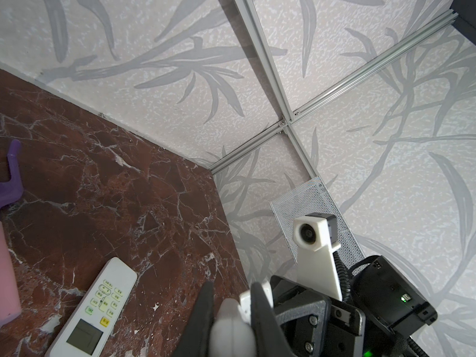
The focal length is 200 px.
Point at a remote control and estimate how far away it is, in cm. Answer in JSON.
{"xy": [79, 342], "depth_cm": 24.3}
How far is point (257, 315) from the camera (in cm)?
7.0
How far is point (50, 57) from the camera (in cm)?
37.0
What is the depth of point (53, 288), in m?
0.258
